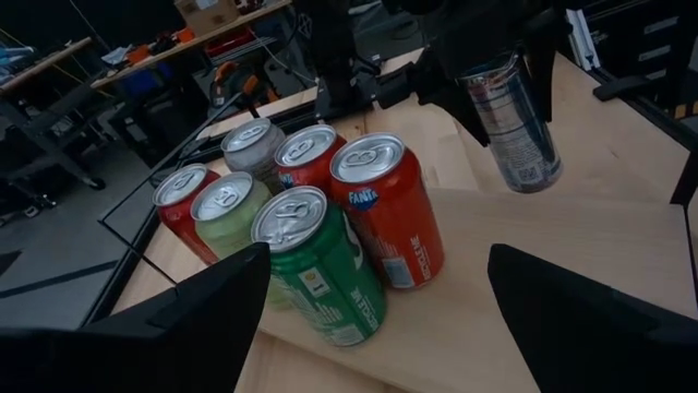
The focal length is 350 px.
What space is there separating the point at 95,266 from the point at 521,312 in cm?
281.2

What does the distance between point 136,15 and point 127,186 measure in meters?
2.161

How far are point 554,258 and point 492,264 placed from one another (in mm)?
202

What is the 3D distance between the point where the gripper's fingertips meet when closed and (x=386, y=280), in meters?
0.183

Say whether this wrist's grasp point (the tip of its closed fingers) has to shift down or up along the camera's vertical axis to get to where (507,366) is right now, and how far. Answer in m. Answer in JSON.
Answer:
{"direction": "down", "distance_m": 0.088}

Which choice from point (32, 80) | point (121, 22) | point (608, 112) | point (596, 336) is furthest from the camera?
point (121, 22)

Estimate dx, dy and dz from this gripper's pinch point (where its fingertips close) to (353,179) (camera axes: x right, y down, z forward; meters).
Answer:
(-0.008, -0.032, 0.121)

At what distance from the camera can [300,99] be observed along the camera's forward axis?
31.30 inches

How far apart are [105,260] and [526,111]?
2.718 m

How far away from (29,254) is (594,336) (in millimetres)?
3749

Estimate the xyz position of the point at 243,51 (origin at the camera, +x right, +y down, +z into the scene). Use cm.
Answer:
(-101.0, -138.7, 330.1)

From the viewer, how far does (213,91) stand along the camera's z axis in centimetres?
223.7

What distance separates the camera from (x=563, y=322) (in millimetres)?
76

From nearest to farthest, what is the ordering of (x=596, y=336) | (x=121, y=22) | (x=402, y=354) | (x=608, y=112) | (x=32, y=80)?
(x=596, y=336) → (x=402, y=354) → (x=608, y=112) → (x=32, y=80) → (x=121, y=22)

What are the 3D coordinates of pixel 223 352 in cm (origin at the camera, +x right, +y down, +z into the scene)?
(-2.8, 3.3, 7.5)

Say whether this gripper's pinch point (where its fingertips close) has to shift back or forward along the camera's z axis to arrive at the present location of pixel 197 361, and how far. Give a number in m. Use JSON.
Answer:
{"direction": "back", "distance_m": 0.044}

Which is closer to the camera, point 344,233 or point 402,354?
point 344,233

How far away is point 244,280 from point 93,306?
1.770 feet

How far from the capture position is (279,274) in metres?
0.215

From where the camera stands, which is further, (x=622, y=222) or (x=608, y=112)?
(x=608, y=112)

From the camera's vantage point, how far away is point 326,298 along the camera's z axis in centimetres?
22.8

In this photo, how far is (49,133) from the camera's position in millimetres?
3247

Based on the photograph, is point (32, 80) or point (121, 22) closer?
point (32, 80)

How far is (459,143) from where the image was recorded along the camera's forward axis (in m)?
0.487

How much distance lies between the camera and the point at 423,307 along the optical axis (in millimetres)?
277

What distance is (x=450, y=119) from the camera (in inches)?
21.15

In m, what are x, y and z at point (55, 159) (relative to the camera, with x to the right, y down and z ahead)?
(-2.663, -0.357, 3.140)
